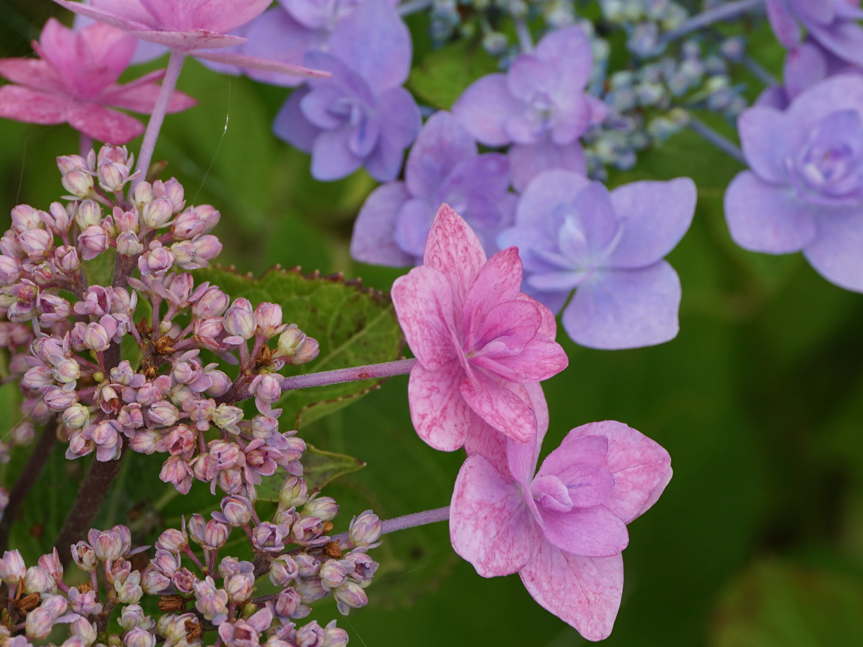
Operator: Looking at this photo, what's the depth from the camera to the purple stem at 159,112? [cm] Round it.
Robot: 23
